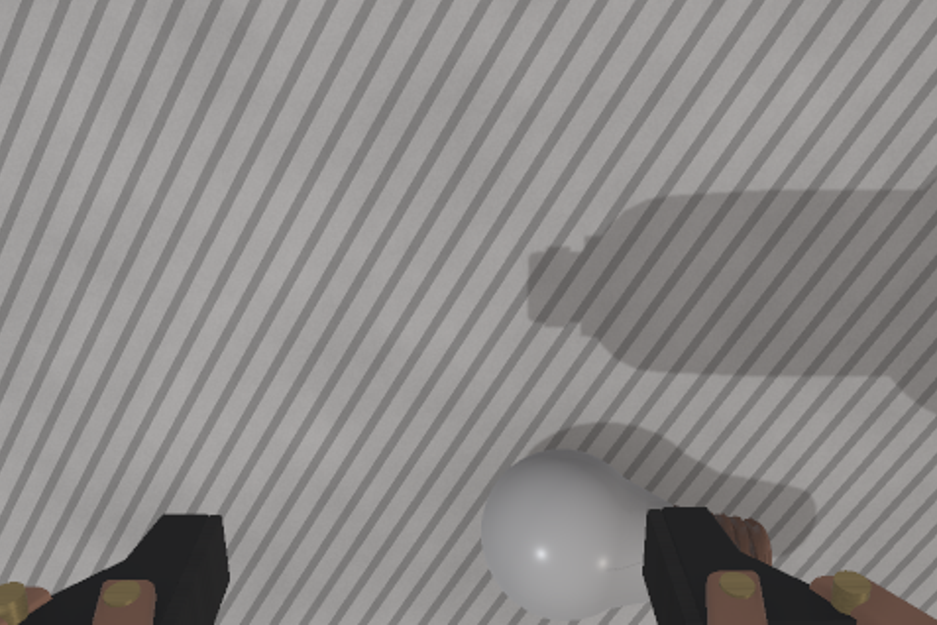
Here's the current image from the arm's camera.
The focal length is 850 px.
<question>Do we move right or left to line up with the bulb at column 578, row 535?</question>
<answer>right</answer>
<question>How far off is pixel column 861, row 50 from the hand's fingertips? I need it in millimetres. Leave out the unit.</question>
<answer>163</answer>
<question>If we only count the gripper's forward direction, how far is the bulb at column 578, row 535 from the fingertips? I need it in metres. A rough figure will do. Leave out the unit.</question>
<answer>0.07</answer>
